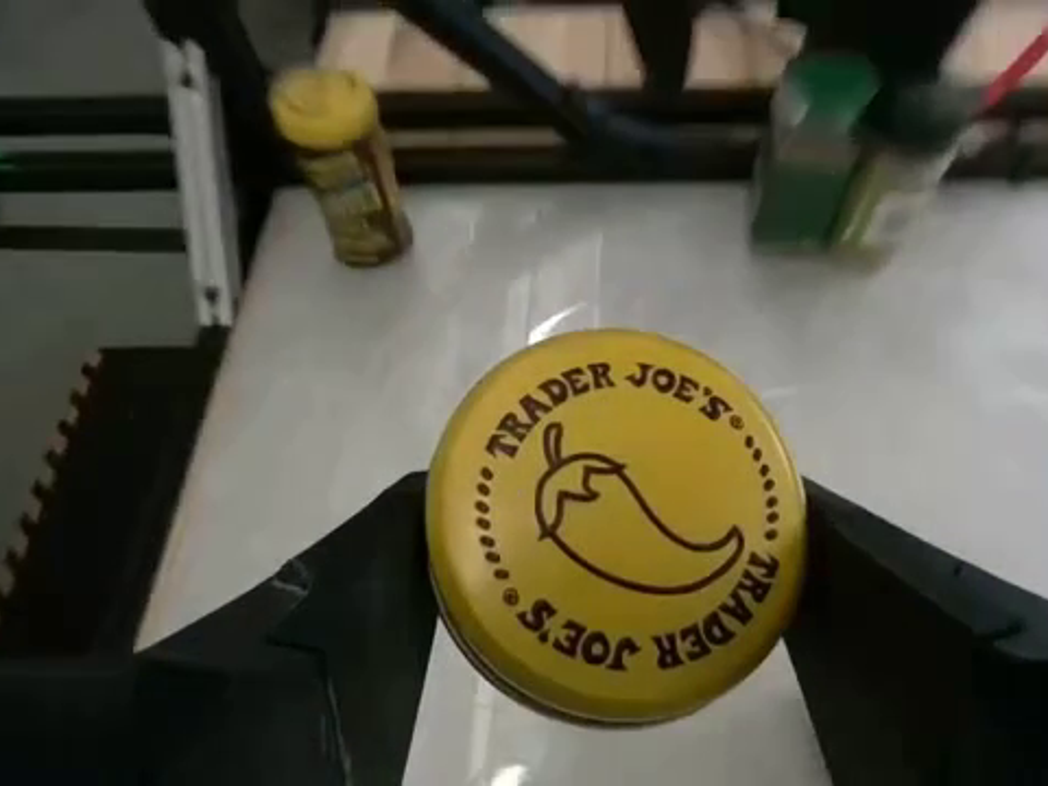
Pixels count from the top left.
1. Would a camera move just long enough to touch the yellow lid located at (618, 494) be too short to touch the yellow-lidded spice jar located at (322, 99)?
yes
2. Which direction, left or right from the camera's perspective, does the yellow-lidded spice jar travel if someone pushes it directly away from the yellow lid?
left
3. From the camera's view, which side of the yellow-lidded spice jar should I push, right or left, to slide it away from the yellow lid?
right
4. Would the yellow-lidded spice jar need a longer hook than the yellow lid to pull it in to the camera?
yes
